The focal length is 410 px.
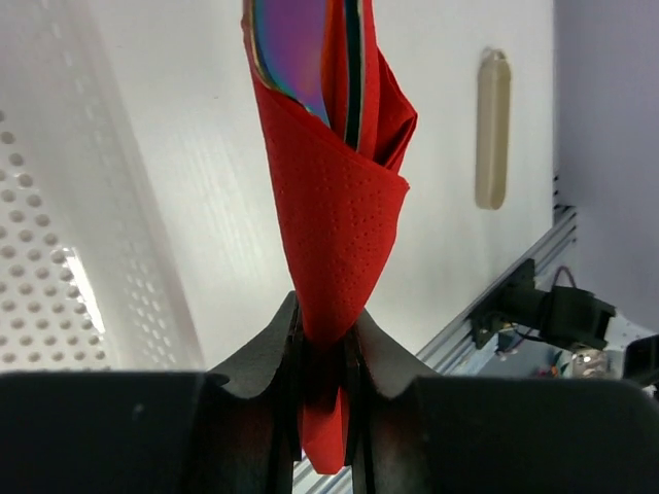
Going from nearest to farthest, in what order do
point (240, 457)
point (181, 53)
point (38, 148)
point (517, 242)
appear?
point (240, 457)
point (38, 148)
point (181, 53)
point (517, 242)

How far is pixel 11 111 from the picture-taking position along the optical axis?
22.0 centimetres

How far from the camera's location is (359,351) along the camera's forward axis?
89 millimetres

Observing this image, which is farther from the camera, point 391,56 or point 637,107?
point 637,107

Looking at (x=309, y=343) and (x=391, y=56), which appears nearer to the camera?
(x=309, y=343)

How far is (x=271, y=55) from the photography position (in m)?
0.061

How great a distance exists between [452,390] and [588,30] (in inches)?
33.93

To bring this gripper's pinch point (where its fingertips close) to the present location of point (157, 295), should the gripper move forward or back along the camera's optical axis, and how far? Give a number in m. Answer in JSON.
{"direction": "forward", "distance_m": 0.142}

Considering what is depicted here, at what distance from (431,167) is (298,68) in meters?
0.440

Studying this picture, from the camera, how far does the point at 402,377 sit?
7.3cm

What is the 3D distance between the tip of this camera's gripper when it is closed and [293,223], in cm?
7.8

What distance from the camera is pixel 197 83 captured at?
11.22 inches

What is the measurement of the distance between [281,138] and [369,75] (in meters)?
0.020

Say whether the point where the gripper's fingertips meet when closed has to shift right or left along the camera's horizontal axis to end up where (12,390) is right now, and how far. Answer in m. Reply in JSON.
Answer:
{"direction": "left", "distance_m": 0.022}

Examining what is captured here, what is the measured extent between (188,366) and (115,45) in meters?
0.231

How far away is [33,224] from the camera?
23.4 centimetres

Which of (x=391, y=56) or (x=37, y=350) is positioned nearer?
(x=37, y=350)

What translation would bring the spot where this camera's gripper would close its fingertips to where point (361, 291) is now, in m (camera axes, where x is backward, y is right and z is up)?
(0.063, 0.010, 0.009)

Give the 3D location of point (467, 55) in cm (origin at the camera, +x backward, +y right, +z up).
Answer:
(-49.1, 16.8, 23.8)

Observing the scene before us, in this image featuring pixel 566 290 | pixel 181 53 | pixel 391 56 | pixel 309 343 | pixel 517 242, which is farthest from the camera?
pixel 517 242

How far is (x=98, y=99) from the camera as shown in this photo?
24.7 cm

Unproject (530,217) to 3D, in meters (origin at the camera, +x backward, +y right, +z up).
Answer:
(-0.691, 0.344, 0.054)

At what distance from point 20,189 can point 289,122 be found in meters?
0.237

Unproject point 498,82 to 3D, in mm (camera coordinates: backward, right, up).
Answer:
(-533, 224, 221)

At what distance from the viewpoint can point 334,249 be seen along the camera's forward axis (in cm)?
7.7

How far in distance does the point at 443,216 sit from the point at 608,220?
19.25 inches

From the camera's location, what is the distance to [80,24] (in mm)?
235
